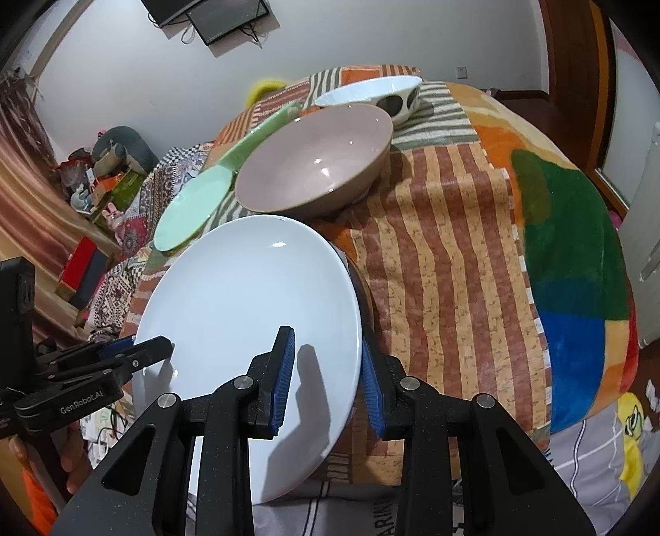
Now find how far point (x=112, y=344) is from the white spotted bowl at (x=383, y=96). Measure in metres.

Roughly 0.35 m.

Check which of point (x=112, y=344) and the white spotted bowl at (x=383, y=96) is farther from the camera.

The white spotted bowl at (x=383, y=96).

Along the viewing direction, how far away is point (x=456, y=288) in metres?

Roughly 0.16 m.

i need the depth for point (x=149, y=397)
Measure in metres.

Roughly 0.14 m.

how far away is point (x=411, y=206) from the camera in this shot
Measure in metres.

Roughly 0.17 m.

